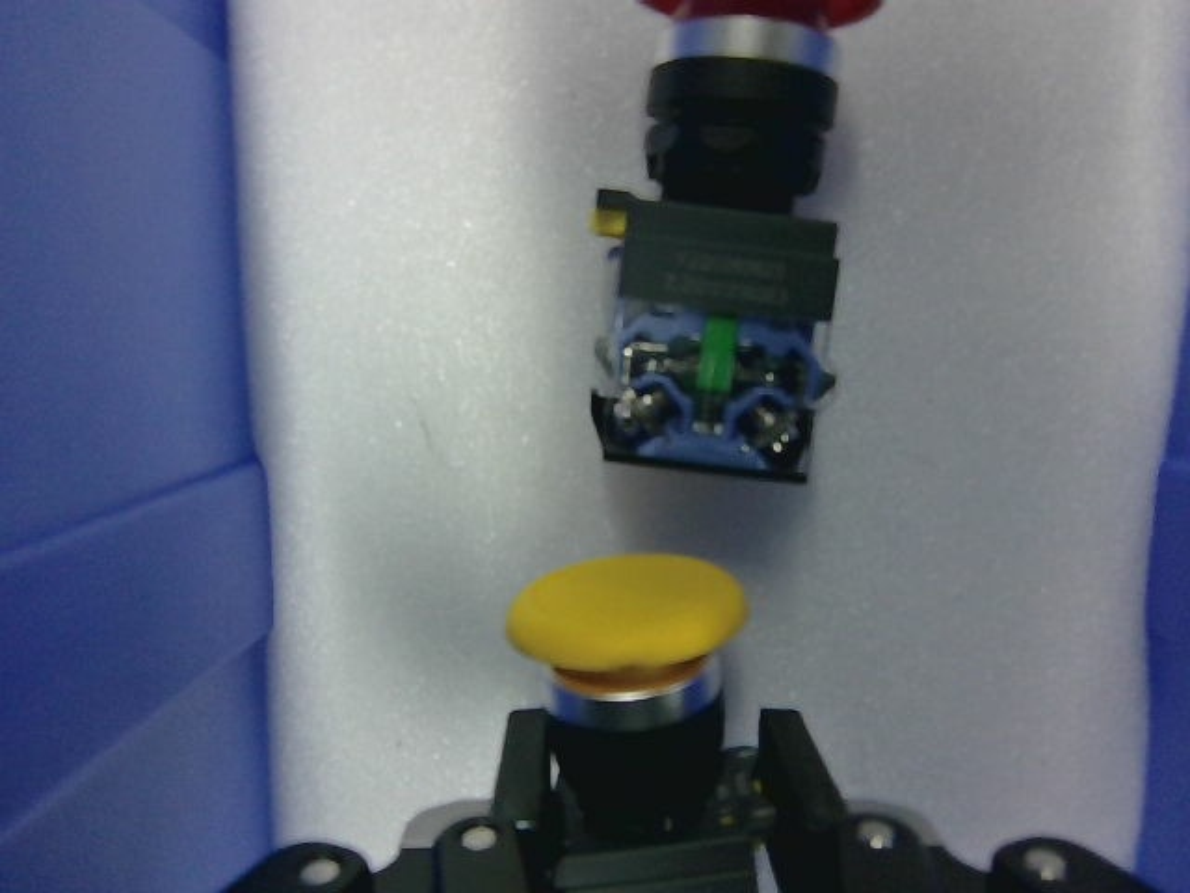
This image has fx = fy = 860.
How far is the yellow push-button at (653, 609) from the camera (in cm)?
14.6
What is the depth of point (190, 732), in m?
0.139
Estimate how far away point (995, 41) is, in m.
0.151
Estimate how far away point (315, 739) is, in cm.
16.8
